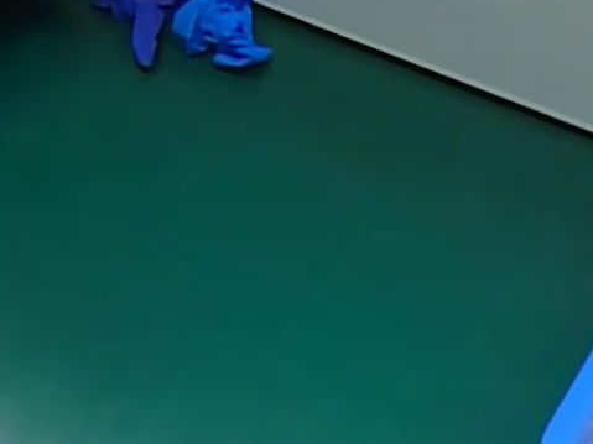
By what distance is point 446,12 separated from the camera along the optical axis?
26.79 inches

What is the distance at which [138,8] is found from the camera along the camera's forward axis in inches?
27.94

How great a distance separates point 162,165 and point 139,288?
0.315 feet

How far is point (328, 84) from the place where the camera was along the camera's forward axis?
0.687 meters

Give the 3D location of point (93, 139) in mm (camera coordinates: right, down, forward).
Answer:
(-149, -61, 646)

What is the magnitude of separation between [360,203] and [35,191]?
0.234 m

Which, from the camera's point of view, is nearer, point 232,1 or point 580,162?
point 580,162

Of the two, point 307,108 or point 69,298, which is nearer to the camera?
point 69,298

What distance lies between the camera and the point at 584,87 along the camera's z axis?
2.359 ft

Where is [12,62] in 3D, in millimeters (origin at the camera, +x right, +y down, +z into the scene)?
(-205, -115, 634)

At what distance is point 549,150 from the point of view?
60.9cm

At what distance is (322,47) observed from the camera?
0.703m

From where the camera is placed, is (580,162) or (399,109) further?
(399,109)

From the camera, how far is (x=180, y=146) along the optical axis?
659 millimetres

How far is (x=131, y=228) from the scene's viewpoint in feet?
2.064

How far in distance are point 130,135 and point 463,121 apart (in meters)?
0.242

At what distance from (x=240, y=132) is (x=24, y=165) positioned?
0.160m

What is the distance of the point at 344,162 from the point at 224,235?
10.8 centimetres

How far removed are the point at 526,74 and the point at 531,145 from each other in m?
0.125

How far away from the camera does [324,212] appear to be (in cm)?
63.8

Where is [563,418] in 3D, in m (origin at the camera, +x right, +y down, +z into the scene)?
(0.128, 0.095, 0.431)
